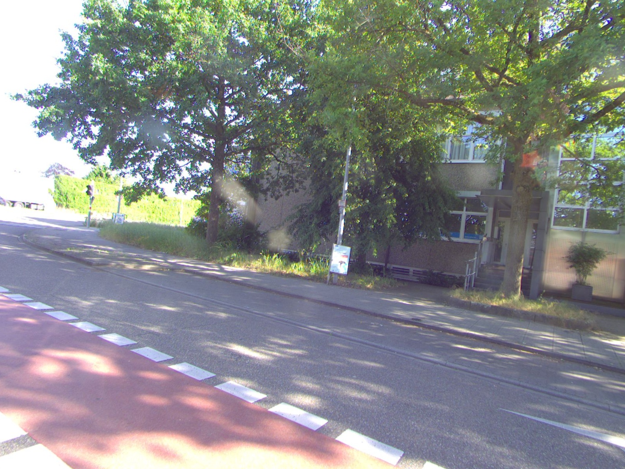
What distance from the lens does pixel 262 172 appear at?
70.2 ft

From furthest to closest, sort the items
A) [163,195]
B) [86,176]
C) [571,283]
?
1. [86,176]
2. [163,195]
3. [571,283]

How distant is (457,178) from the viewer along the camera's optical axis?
18.9 m

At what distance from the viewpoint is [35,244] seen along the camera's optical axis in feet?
47.5

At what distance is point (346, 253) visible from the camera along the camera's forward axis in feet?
40.3

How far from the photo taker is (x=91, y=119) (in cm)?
1427

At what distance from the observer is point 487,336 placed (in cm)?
736

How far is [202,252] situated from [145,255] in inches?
88.1

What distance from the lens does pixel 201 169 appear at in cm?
2016

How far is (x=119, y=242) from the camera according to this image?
18.3m

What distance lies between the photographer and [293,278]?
12.7 m

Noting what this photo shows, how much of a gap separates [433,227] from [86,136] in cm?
1359

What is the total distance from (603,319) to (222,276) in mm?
11476

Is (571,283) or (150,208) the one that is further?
(150,208)

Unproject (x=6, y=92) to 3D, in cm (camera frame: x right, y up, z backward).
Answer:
(-991, 440, -1292)

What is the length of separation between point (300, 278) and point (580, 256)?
1038 centimetres

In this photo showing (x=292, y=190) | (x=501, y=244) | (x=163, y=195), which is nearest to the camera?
(x=501, y=244)

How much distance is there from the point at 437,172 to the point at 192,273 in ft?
30.7

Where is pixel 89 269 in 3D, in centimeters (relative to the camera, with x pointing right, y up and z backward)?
(-617, -95, -1086)

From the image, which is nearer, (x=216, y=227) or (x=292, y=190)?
(x=216, y=227)

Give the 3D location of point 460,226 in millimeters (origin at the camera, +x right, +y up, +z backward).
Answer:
(8540, 472, -22000)

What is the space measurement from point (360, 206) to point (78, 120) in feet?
36.2

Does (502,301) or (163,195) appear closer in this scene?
(502,301)
